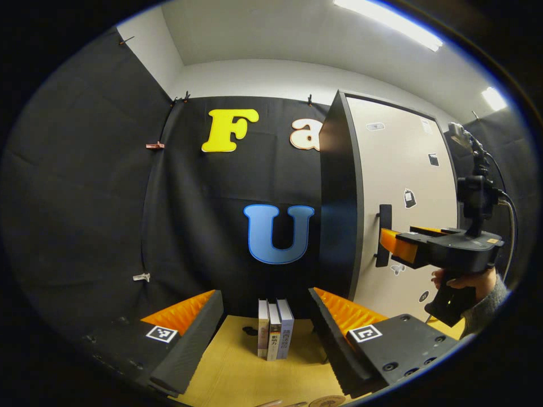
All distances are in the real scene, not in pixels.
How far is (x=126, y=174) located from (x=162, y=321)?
766 mm

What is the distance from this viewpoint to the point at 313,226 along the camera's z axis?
0.800m

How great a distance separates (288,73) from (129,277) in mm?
1689

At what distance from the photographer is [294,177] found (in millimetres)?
833

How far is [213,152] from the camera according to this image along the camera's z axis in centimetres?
82.1

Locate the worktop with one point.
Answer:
(237,373)

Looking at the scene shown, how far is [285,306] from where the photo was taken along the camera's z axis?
0.481 meters

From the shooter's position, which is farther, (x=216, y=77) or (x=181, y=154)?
(x=216, y=77)

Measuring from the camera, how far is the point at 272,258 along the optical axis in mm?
770

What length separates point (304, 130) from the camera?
2.931 ft

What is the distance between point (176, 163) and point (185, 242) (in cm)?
43.1

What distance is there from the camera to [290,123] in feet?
2.918

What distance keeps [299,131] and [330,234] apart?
64.4 cm

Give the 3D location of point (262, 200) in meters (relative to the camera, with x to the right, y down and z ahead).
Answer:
(-0.039, -0.013, 0.807)

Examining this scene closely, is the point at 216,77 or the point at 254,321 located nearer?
the point at 254,321

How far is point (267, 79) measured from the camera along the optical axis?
0.967m

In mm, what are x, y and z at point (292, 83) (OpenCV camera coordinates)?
(153, -933, 978)

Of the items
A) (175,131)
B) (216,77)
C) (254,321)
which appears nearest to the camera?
(254,321)
